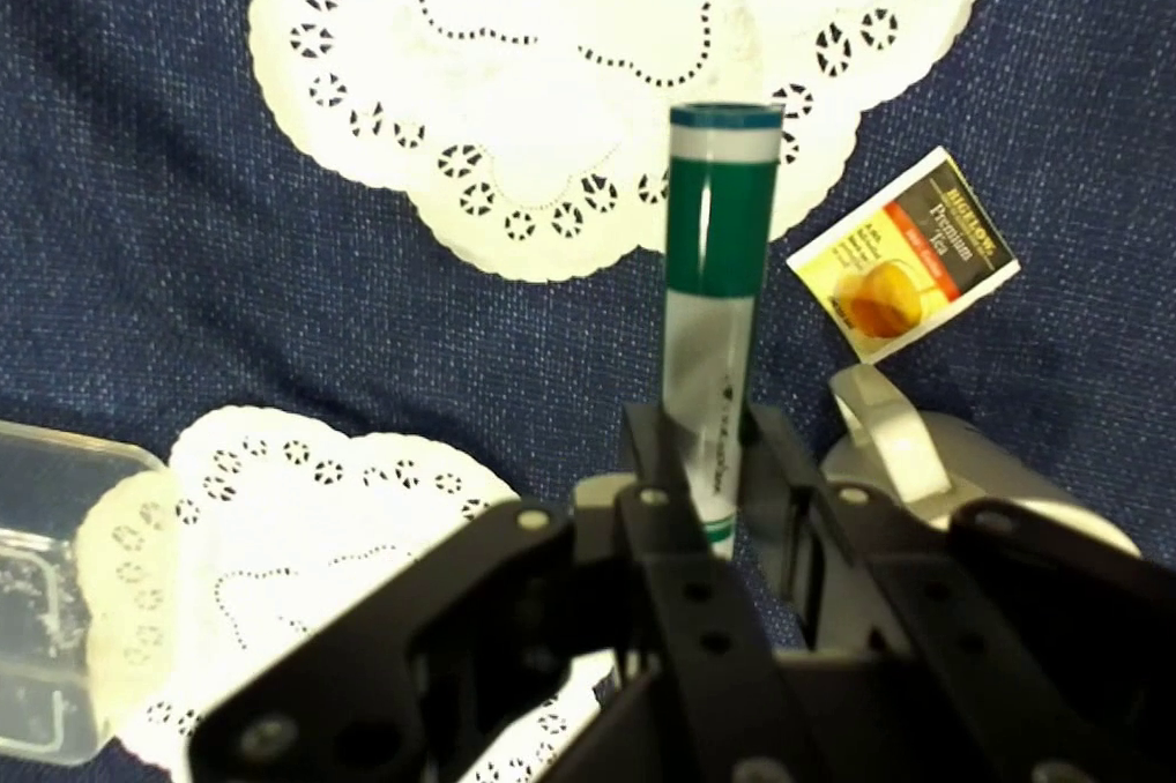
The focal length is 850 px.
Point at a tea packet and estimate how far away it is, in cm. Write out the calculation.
Location: (899, 256)
Edges: (864, 203), (951, 319)
Apparent size = sqrt((951 - 864)**2 + (319 - 203)**2) = 145 px
True size ~ 5.6 cm
Depth = focal length * true size / apparent size = 850 * 5.6 / 145 = 32.8 cm
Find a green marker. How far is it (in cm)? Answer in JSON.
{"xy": [713, 321], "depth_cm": 15.3}
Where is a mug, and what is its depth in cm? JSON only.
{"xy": [991, 476], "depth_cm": 27.2}
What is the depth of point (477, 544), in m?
0.114
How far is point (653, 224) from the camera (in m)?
0.308
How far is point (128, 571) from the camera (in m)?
0.358
